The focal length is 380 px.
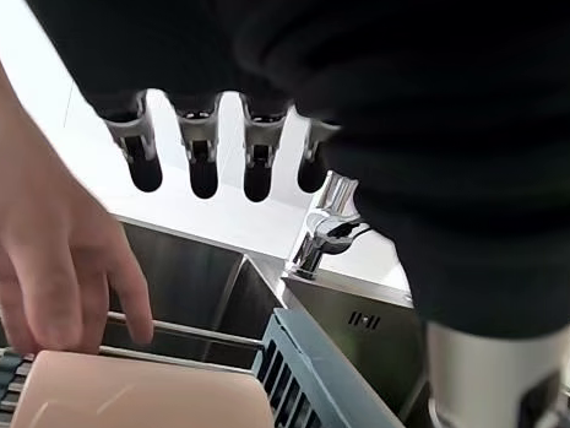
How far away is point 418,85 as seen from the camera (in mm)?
74

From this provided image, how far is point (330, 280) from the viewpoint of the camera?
0.535 metres

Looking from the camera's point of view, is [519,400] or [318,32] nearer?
[318,32]

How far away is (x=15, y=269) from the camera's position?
0.190 meters

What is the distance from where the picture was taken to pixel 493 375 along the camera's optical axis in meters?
0.120

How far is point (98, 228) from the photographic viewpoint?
0.217 m

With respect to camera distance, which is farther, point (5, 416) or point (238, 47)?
point (5, 416)

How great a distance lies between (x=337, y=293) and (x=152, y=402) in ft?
1.333

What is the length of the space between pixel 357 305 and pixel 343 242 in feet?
0.312

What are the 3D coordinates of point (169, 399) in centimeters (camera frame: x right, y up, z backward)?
(-4.2, -6.7, -13.1)

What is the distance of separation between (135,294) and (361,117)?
204 mm

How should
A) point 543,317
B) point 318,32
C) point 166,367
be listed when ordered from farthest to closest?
point 166,367, point 543,317, point 318,32

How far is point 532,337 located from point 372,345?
0.473 metres

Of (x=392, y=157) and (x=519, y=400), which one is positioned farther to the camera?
(x=519, y=400)

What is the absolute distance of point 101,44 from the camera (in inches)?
3.31

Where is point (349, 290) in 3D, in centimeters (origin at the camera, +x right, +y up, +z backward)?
(9.0, -10.6, -53.2)

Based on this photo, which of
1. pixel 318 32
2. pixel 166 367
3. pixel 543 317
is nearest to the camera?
pixel 318 32

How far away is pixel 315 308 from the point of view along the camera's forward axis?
508 mm

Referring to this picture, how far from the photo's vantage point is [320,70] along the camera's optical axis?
0.080 m

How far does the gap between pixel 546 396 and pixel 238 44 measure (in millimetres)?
139

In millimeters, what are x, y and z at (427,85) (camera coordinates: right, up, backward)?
(25, 23, -73)

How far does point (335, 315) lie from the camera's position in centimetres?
52.0

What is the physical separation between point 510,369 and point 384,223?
6.3 cm
